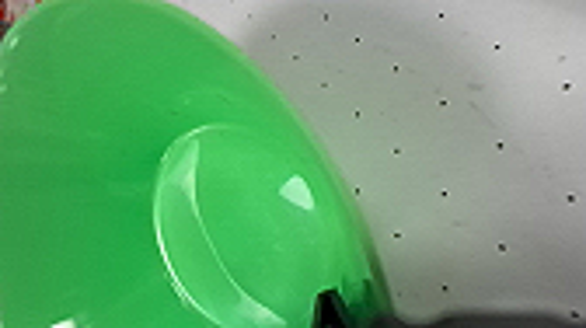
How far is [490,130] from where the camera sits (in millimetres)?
106

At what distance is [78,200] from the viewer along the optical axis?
163 millimetres

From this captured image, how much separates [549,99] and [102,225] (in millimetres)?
204

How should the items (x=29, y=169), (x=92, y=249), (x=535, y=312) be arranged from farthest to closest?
(x=92, y=249)
(x=29, y=169)
(x=535, y=312)

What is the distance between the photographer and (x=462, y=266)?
0.360ft

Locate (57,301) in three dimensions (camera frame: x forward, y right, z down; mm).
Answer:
(156, -117, 69)

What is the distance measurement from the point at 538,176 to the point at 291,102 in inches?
4.14

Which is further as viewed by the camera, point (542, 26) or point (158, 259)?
point (158, 259)

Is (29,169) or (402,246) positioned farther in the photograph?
(29,169)

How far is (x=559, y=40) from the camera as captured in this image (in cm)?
9.7

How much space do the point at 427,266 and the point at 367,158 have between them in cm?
4.7

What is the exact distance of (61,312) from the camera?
157mm

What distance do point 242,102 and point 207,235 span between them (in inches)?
3.26

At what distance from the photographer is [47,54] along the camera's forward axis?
0.11 metres

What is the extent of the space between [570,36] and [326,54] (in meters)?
0.09

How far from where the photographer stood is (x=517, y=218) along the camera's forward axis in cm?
10.0

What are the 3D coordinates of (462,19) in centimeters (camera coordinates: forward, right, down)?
(11.4, 6.1, -5.2)

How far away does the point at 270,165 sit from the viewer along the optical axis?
155mm

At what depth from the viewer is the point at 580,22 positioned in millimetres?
94

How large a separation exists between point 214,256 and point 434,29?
0.15m

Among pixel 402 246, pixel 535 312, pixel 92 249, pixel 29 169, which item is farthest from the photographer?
pixel 92 249

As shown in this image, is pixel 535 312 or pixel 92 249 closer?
pixel 535 312

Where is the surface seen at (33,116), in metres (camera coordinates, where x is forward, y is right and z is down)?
(0.136, -0.112, -0.020)
